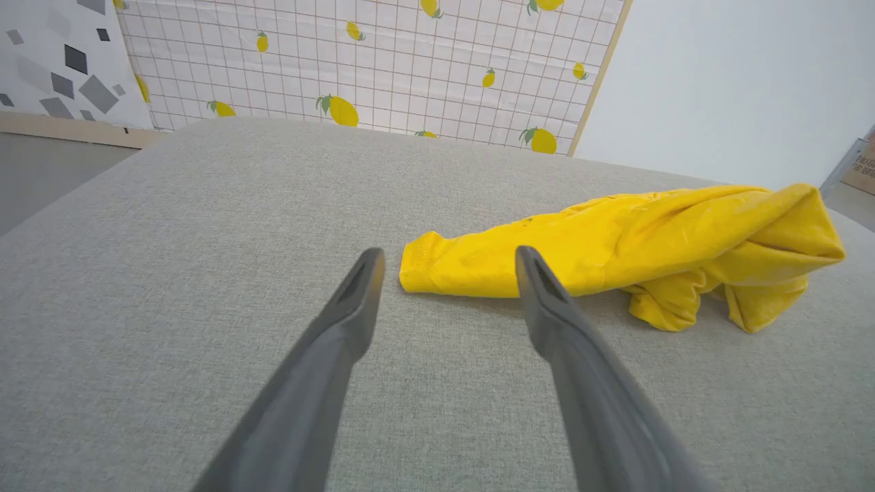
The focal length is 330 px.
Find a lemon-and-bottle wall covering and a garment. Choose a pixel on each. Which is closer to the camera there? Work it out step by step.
Lemon-and-bottle wall covering: at (472, 70), depth ≈ 86.4 cm
Garment: at (730, 243), depth ≈ 18.9 cm
Depths: 18.9 < 86.4
Answer: garment
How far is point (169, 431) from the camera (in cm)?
14.9
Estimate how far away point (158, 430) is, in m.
0.149
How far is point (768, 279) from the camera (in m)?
0.192
